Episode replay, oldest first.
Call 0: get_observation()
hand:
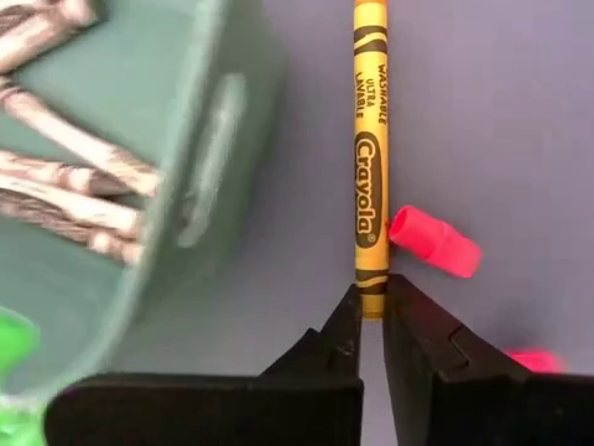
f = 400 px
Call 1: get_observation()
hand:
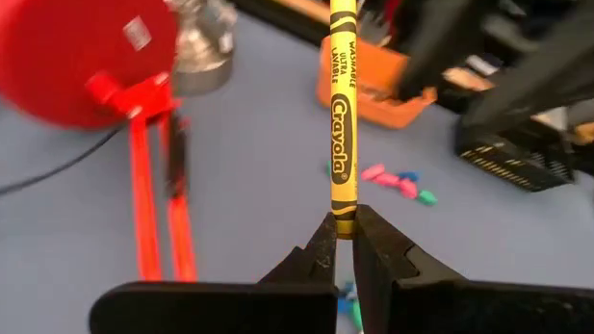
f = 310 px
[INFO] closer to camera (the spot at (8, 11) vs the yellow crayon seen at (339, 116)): The yellow crayon seen at (339, 116).
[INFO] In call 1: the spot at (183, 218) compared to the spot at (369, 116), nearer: The spot at (183, 218).
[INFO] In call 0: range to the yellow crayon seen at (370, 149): 9.8 centimeters.
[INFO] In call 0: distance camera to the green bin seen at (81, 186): 12.3 centimeters.
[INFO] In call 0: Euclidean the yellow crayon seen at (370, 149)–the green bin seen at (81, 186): 8.7 centimeters.
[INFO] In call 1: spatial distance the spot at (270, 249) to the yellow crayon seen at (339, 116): 19.5 centimeters.
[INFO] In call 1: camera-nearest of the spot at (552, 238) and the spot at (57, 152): The spot at (57, 152).
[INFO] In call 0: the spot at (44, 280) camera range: 13.3 centimeters.
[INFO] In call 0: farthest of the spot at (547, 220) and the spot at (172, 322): The spot at (172, 322).
